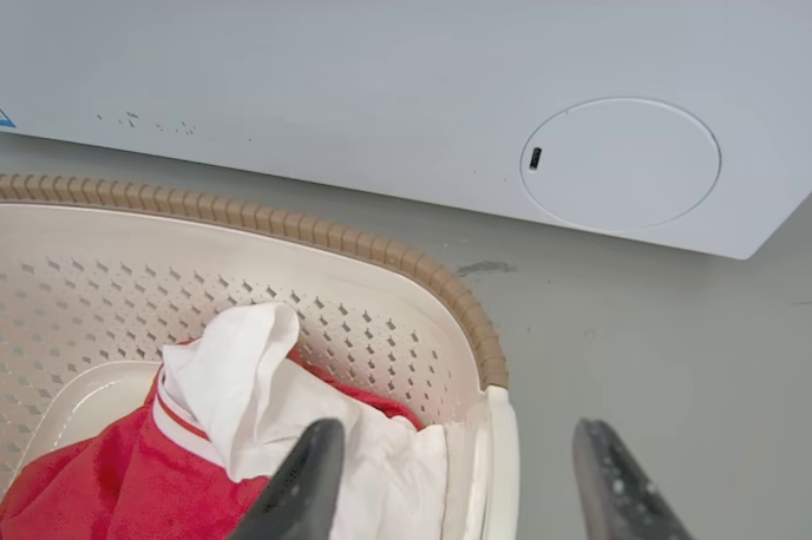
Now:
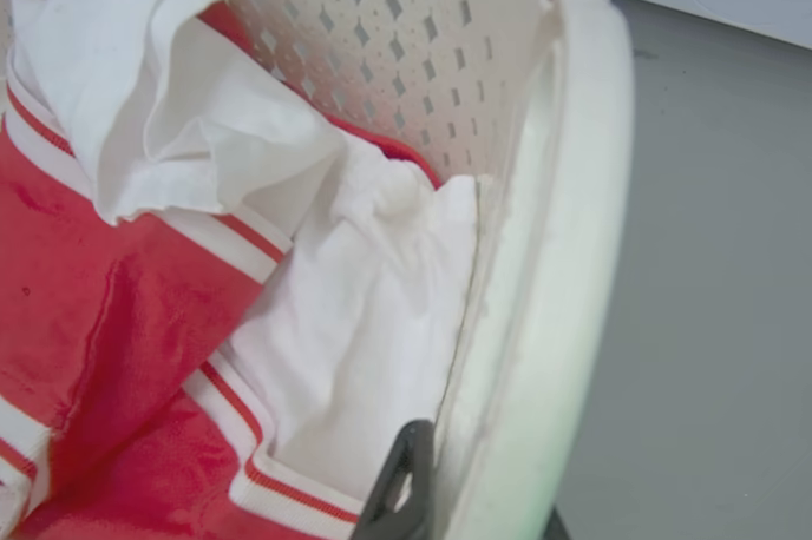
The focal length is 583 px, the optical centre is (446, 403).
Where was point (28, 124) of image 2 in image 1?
[173, 419]
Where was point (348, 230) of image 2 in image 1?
[368, 465]
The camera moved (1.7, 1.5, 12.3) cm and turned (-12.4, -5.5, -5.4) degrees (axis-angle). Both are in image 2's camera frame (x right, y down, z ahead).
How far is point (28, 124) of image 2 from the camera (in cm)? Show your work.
Same point in image 1: (173, 419)
Lens distortion: too large to triangulate
Estimated depth ≈ 16.2 cm
